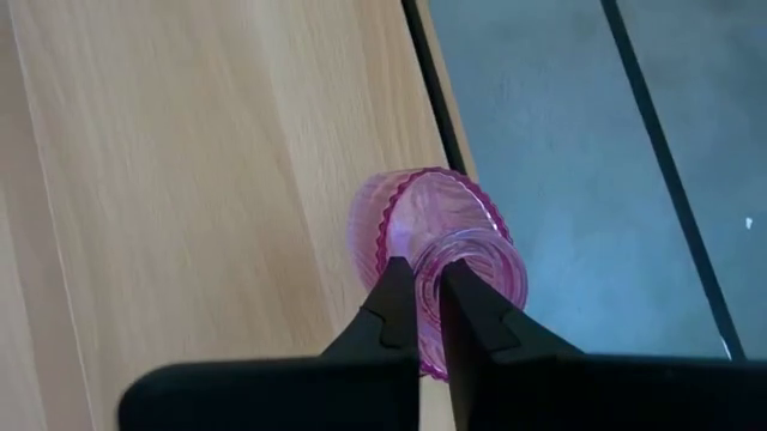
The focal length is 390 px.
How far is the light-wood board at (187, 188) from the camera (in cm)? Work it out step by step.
Real size ≈ 19.3 cm
Opposite edges: (52, 217), (437, 136)
Size in the image = √((437 − 52)² + (217 − 136)²) = 393 px
Depth = focal length × real size ÷ size in the image = 390 × 19.3 ÷ 393 = 19.2 cm
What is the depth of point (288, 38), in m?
0.216
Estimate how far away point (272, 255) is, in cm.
19.5
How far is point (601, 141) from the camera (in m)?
1.301
